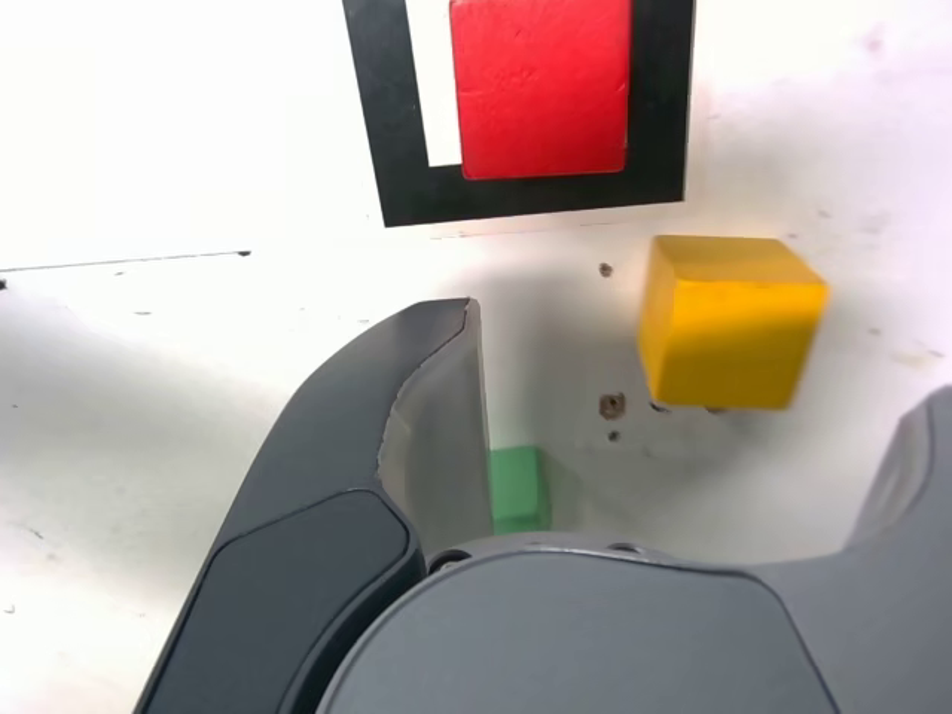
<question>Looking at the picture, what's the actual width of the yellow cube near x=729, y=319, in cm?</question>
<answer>5.2 cm</answer>
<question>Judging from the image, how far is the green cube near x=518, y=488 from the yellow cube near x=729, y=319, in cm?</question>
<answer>10.0 cm</answer>
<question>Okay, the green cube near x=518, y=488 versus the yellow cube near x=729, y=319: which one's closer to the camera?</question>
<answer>the yellow cube</answer>
